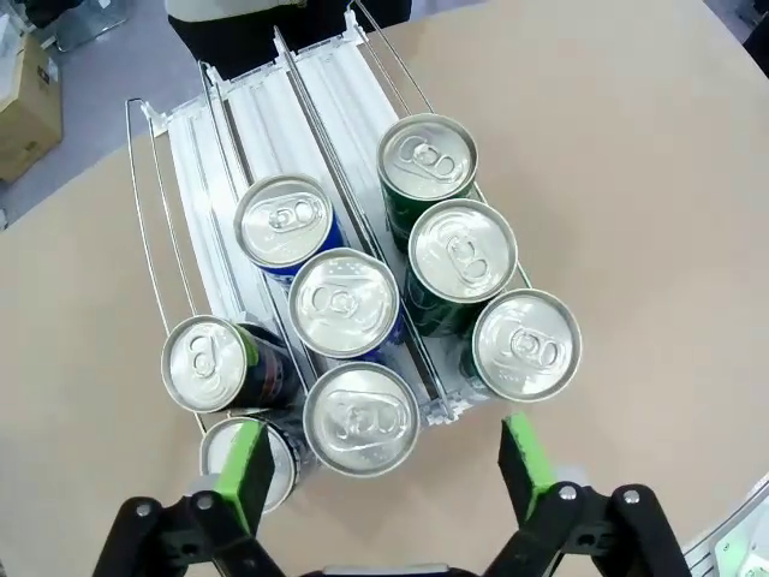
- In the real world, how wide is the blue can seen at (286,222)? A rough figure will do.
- Around 5 cm, I'd say.
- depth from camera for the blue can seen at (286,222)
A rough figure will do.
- Roughly 21 cm.
